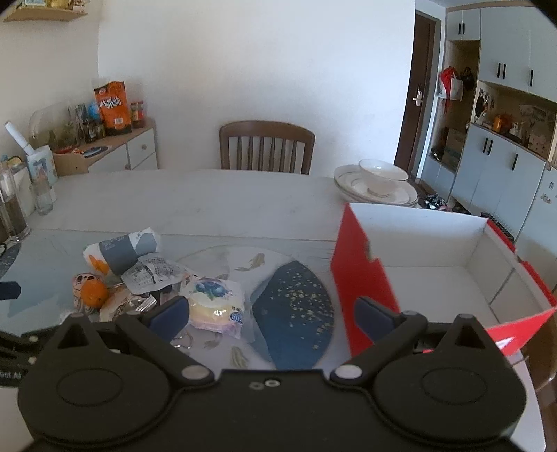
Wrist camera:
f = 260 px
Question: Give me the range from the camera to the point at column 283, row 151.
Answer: about 47.8 inches

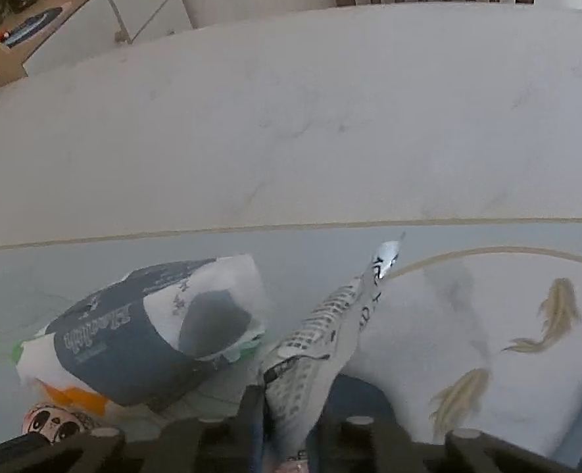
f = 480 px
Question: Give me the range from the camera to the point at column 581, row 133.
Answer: about 11.4 inches

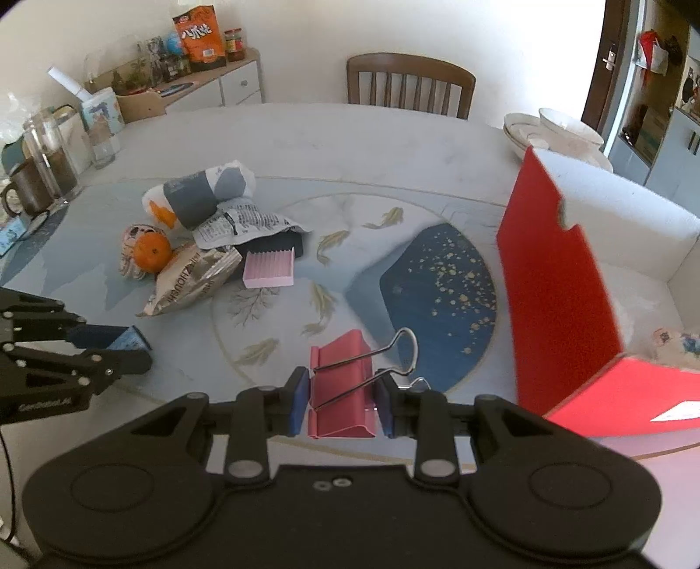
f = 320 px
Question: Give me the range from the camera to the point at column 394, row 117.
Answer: about 20.4 inches

